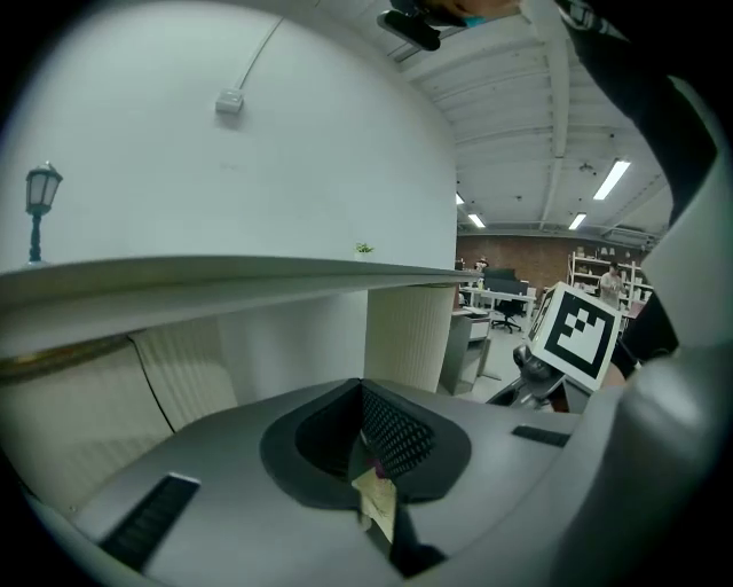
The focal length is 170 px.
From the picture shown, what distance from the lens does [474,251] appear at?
202.19 inches

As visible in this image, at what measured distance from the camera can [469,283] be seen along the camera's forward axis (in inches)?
133.26

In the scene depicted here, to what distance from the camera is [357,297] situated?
83.1cm

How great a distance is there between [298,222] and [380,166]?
0.59 metres

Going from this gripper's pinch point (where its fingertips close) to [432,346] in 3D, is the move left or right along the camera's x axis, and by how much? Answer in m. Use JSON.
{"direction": "right", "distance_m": 0.197}

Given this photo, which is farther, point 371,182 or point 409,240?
point 409,240

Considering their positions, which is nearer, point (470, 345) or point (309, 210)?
point (309, 210)

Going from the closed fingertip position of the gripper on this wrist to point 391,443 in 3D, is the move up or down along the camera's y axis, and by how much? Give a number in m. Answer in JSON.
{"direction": "down", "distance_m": 0.018}

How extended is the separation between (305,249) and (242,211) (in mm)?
257

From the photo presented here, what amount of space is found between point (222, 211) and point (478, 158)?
3307mm

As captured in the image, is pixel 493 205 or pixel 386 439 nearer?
pixel 386 439

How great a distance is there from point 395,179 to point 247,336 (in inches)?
42.89

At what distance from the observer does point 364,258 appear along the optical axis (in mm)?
631

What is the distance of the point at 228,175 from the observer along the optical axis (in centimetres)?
39.9

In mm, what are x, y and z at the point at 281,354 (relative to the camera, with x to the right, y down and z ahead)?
(-315, 237, 615)

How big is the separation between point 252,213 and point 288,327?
0.42 meters

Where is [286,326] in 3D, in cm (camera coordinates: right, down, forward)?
(-28.6, 12.3, 61.8)

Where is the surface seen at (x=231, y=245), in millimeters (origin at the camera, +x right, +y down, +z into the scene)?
(-409, -151, 456)

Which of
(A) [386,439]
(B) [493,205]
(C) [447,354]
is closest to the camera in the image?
(A) [386,439]

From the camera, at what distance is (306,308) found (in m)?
0.66

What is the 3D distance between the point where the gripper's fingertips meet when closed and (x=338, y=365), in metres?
0.77

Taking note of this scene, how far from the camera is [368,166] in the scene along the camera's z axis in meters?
0.76

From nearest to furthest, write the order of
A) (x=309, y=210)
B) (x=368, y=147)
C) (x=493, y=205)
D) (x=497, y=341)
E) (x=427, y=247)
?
(x=309, y=210) < (x=368, y=147) < (x=427, y=247) < (x=497, y=341) < (x=493, y=205)

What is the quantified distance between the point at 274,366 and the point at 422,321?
566 mm

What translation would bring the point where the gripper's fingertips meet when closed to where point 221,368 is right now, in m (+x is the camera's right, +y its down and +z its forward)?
(-0.197, 0.047, 0.073)

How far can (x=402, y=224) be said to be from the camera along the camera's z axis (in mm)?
1002

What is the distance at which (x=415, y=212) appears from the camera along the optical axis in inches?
42.47
